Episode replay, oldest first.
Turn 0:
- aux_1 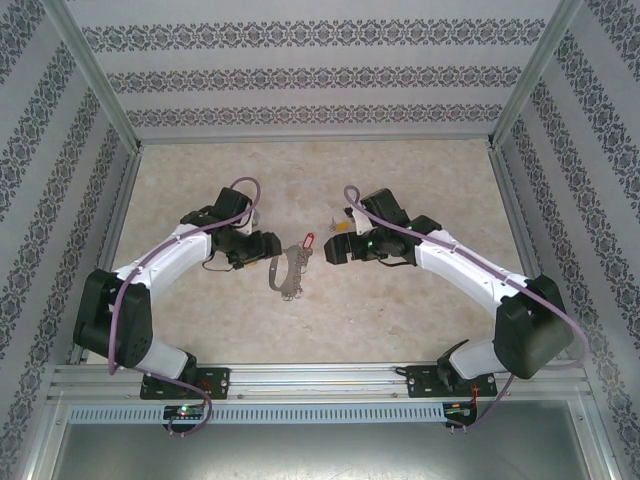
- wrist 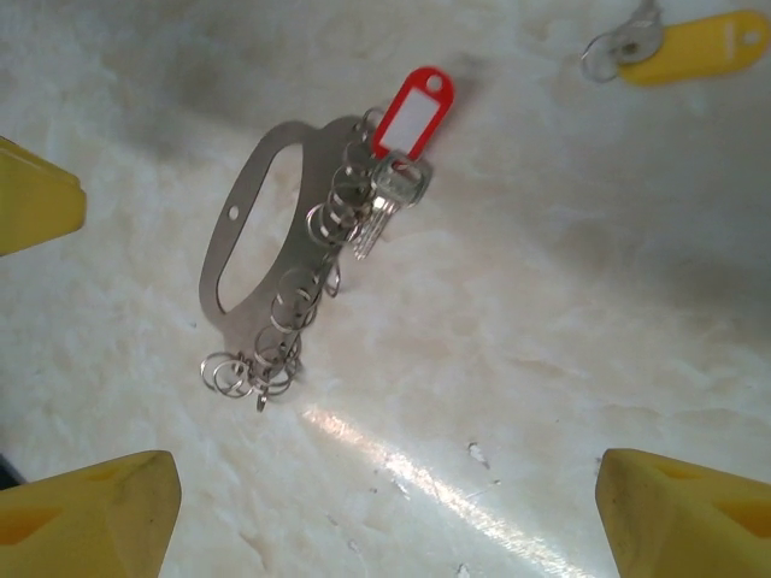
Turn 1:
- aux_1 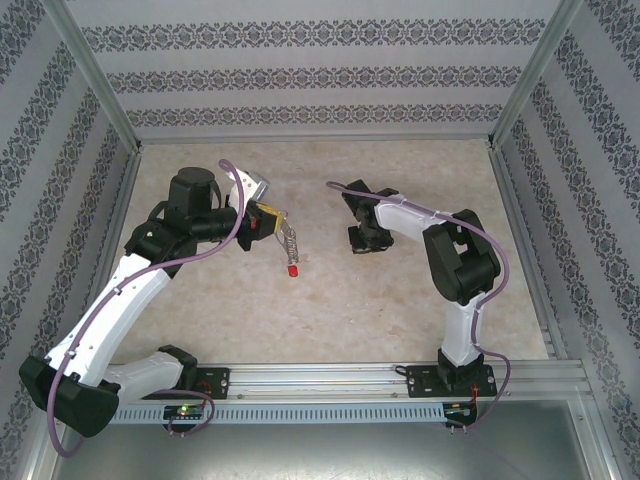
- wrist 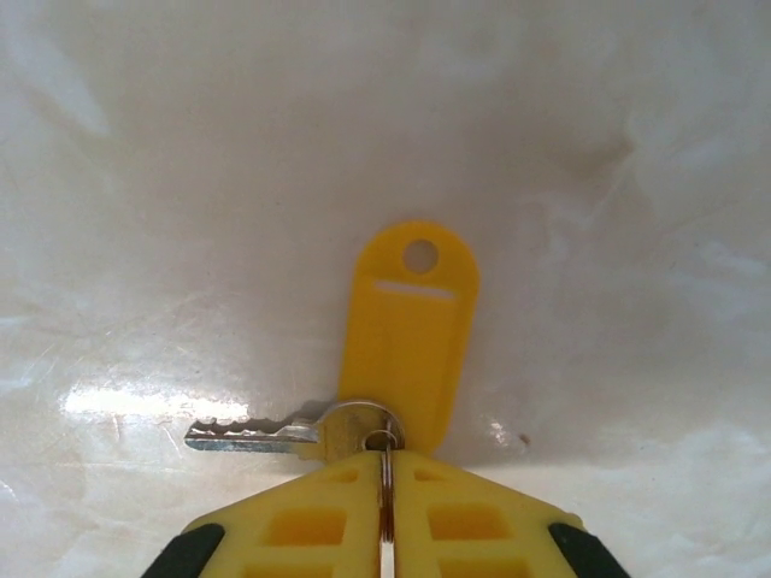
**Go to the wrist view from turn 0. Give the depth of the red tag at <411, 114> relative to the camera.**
20.6 centimetres

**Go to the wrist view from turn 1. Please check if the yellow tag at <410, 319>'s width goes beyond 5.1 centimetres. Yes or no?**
no

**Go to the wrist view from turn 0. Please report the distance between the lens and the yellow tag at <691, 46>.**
17.6 centimetres

